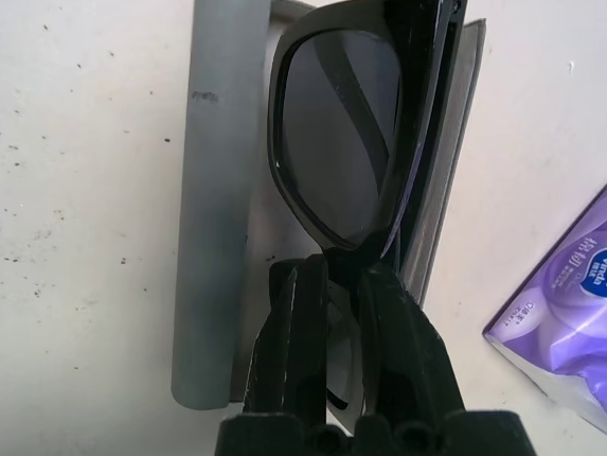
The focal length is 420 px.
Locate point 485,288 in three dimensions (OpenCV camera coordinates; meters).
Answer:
(0.103, 0.034, 0.237)

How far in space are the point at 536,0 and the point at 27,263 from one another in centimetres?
23.8

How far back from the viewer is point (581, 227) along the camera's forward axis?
23.8 centimetres

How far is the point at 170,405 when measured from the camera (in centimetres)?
18.3

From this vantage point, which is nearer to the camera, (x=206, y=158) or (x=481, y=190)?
(x=206, y=158)

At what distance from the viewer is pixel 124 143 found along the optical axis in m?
0.145

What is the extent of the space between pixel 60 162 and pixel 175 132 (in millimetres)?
39

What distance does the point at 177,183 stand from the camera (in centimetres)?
15.7

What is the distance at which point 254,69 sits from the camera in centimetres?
13.0

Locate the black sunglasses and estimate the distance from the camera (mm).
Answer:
[352,132], 109 mm

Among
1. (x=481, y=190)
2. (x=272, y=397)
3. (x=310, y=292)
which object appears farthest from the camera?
(x=481, y=190)

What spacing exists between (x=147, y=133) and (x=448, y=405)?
0.128 m

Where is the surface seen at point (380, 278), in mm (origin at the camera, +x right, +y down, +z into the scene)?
(19, 12, 104)

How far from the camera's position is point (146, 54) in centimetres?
14.0

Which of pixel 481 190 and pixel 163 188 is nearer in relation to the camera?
pixel 163 188

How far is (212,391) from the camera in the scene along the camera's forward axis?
158mm

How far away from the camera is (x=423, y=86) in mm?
85
